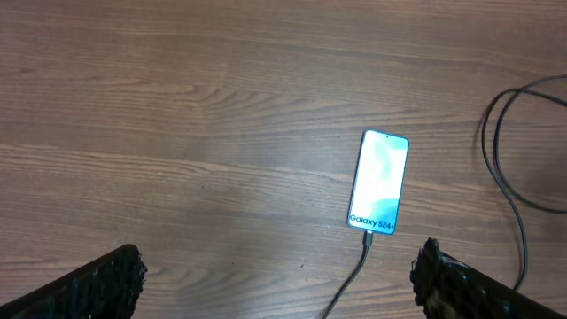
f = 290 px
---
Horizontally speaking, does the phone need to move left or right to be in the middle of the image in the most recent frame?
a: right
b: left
b
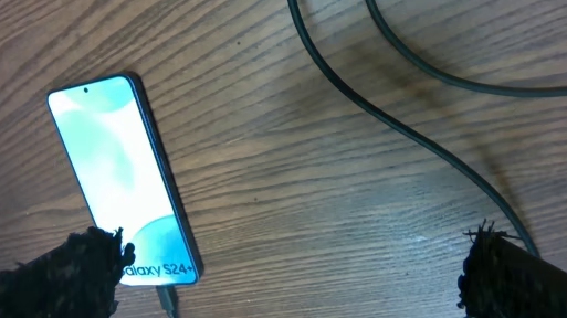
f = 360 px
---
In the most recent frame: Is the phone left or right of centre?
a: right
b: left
b
